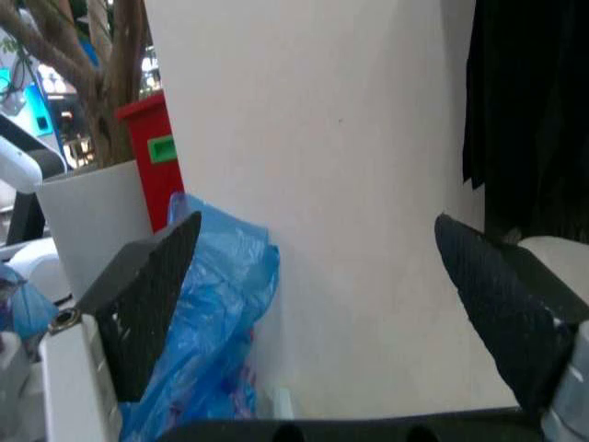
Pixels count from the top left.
Question: From this vantage point, how far off is pixel x=230, y=288?
Answer: 436 millimetres.

Question: Q: distance between the white planter seen at x=101, y=222 and pixel x=230, y=288?
Answer: Around 478 millimetres.

Question: Give me the range from the camera to the white planter seen at x=101, y=222.
Answer: Looks like 723 millimetres.

